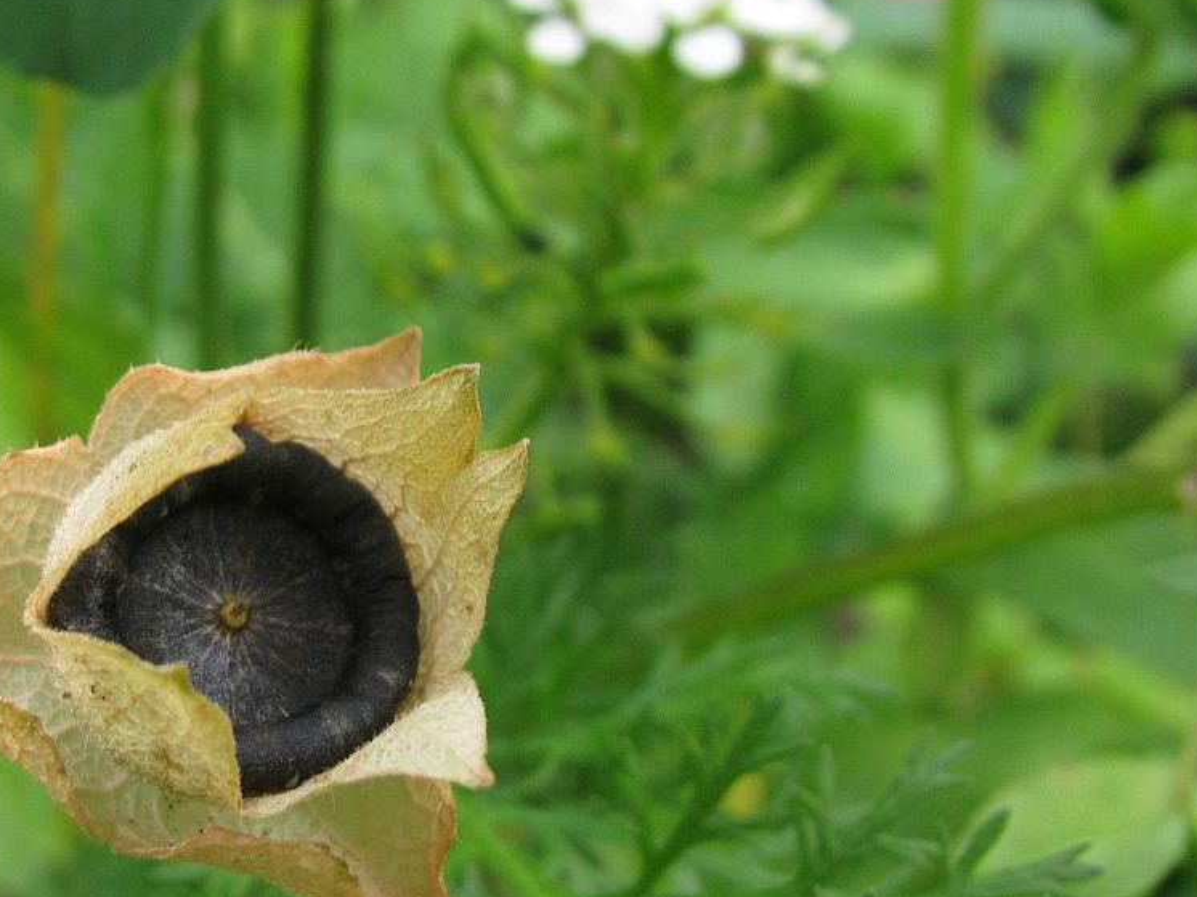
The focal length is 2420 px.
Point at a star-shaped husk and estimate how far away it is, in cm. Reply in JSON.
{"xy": [154, 711], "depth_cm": 7.3}
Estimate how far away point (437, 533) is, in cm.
8.1
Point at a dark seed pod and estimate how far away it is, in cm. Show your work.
Pixel: (263, 604)
Endpoints: (137, 511), (398, 703)
Size in the image = √((398 − 137)² + (703 − 511)²) = 324 px
Physical size ≈ 1.1 cm
Depth = focal length × physical size / size in the image = 2420 × 1.1 / 324 = 8.2 cm
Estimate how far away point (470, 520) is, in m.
0.079
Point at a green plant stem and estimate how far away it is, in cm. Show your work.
Pixel: (928, 549)
Endpoints: (661, 631), (1178, 477)
Size in the image = √((1178 − 661)² + (631 − 477)²) = 539 px
Physical size ≈ 2.7 cm
Depth = focal length × physical size / size in the image = 2420 × 2.7 / 539 = 12.1 cm
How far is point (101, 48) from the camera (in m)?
0.101
